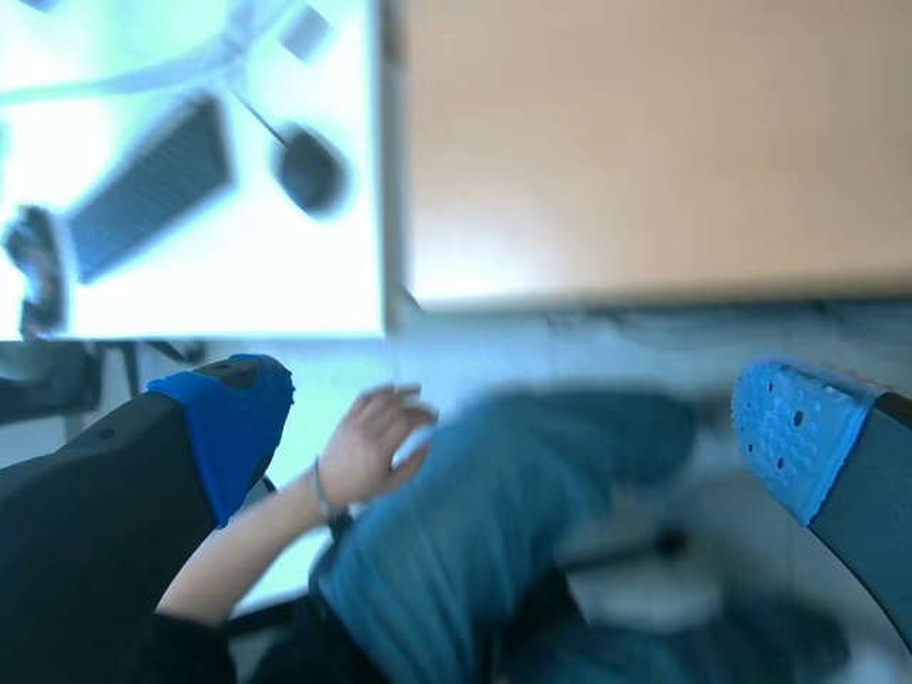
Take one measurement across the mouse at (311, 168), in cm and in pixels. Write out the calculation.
Physical size ≈ 5.8 cm
Edge pixels: (288, 192), (330, 150)
Apparent size = √((330 - 288)² + (192 - 150)²) = 59 px
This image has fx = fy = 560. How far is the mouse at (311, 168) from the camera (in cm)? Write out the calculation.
Depth = focal length · physical size / apparent size = 560 · 5.8 / 59 = 55.1 cm
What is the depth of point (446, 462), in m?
0.703
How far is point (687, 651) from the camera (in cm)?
64.7
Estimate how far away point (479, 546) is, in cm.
66.6
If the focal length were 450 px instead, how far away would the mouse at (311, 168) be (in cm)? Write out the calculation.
Depth = focal length · physical size / apparent size = 450 · 5.8 / 59 = 44.2 cm
